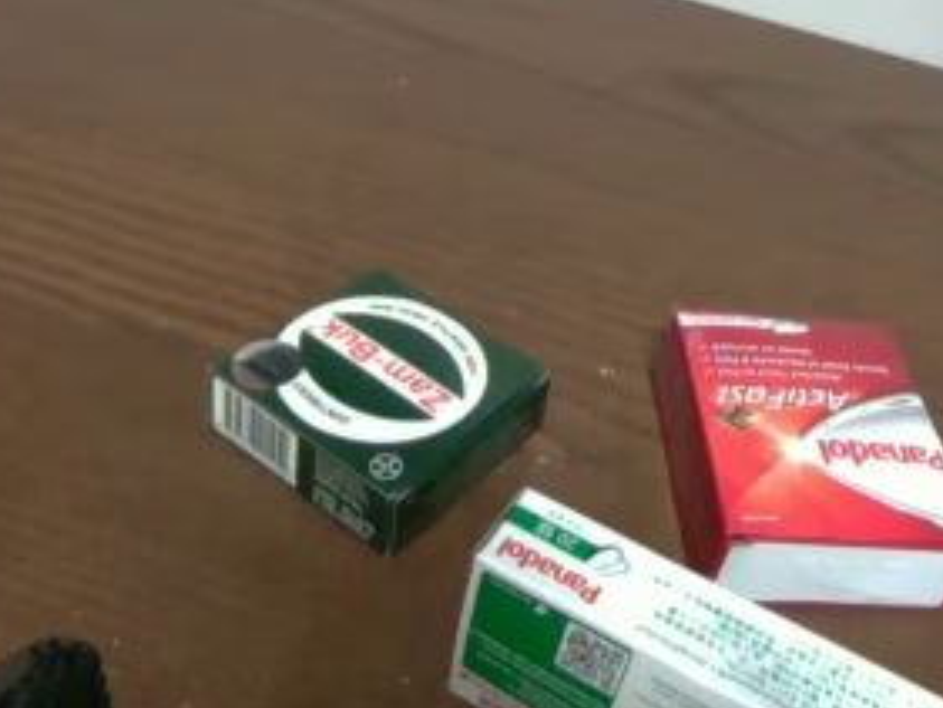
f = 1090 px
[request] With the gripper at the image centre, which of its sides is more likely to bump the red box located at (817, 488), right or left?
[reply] Right.
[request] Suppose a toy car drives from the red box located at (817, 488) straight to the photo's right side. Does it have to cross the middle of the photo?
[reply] No.
